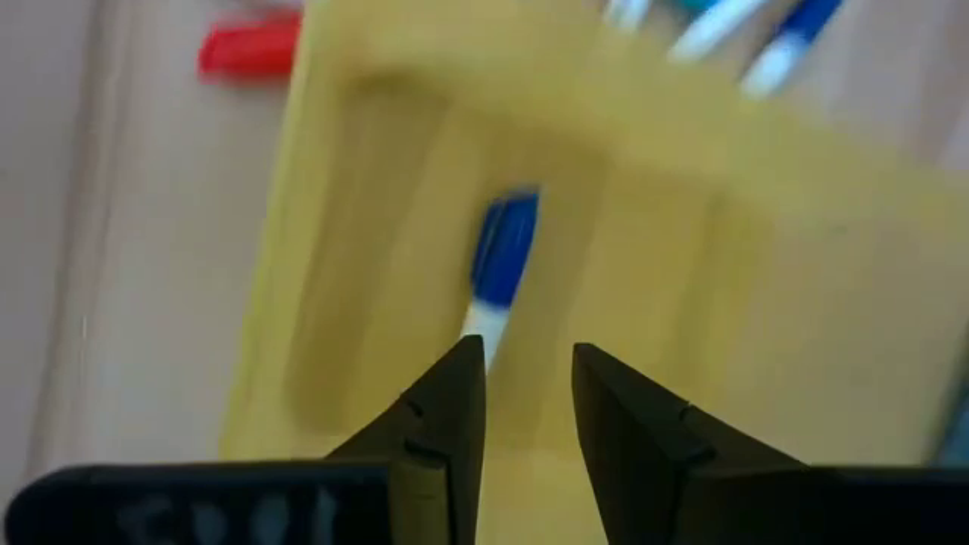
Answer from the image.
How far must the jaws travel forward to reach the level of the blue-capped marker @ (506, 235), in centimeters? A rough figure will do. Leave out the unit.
5
